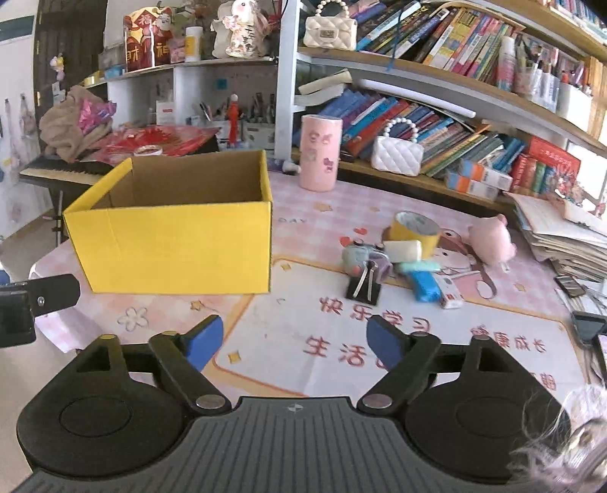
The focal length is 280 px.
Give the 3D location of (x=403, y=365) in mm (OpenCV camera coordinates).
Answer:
(30, 31, 70)

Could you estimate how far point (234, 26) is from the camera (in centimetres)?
51.0

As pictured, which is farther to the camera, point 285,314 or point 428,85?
point 428,85

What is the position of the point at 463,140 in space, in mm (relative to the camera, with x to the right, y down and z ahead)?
(432, -285, 586)

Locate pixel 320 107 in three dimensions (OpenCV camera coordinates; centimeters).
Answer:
(7.3, -38.8, 69.0)

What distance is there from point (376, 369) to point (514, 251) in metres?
0.353

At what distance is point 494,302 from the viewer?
1.097 feet

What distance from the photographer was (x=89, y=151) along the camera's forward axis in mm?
728

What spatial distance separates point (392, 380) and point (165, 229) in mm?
255

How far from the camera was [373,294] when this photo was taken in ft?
1.064

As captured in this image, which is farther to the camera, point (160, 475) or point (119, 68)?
point (119, 68)

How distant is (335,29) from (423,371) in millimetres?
689

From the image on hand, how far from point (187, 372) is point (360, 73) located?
798mm

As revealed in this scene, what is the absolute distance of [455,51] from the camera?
1.563ft

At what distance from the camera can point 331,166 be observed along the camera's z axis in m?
0.577

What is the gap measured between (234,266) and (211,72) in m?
0.925

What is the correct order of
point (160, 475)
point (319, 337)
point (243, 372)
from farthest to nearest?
point (319, 337)
point (243, 372)
point (160, 475)

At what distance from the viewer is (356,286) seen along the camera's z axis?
0.330m

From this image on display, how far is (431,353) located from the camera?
7.7 centimetres

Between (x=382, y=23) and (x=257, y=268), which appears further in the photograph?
(x=382, y=23)

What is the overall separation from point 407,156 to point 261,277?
0.504 m

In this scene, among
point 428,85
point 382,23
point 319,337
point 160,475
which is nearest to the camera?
point 160,475

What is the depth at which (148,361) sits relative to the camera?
2.93 inches
